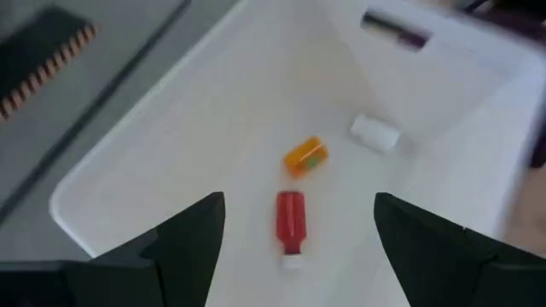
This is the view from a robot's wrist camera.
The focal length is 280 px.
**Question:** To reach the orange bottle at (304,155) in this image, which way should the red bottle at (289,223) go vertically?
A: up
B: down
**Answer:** A: up

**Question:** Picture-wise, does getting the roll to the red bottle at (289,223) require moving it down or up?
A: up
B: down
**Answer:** B: down

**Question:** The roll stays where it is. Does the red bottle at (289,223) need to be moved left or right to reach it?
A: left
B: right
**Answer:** B: right

